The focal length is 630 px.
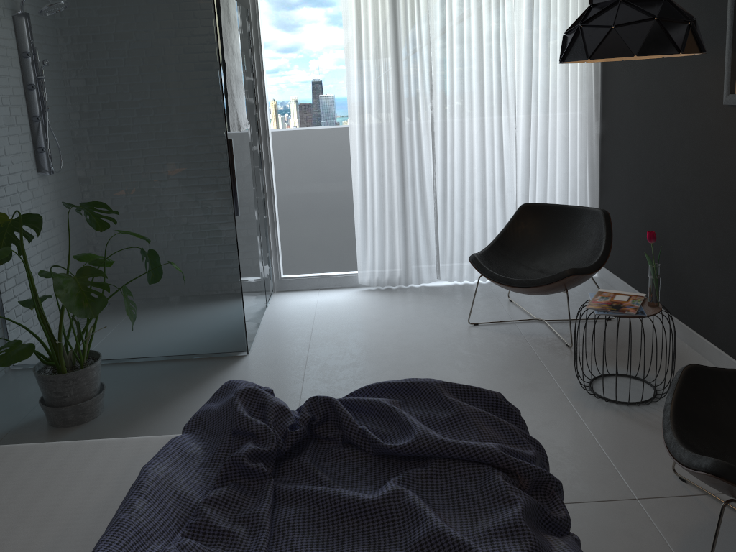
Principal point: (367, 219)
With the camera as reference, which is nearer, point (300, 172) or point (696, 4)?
point (696, 4)

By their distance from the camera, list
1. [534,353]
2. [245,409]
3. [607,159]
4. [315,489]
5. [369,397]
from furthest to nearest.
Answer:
[607,159], [534,353], [369,397], [245,409], [315,489]

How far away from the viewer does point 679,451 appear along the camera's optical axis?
190 centimetres

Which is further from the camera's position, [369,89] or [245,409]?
[369,89]

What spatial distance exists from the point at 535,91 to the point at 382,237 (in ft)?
5.06

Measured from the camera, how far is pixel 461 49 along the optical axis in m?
4.50

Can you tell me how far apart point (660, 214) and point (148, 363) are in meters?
3.17

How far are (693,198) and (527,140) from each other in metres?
1.43

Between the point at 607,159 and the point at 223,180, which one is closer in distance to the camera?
the point at 223,180

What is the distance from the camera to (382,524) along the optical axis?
1423mm

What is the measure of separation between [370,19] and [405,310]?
2.07 metres

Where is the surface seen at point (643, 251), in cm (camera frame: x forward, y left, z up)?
(407, -177, -20)

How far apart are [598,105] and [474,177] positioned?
1.03 m

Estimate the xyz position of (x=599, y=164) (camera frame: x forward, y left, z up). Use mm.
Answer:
(4729, -1727, 405)

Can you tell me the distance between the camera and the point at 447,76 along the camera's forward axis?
4.62m

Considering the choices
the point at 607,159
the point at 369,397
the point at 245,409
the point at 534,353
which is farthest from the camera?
the point at 607,159

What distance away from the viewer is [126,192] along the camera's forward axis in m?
3.56

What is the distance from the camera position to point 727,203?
3.11 meters

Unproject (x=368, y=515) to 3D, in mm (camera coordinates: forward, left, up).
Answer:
(1441, -1, -673)

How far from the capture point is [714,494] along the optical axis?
229 centimetres

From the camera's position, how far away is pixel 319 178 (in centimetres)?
483

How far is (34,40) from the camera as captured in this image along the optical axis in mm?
3390

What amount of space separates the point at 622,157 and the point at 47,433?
3784 mm
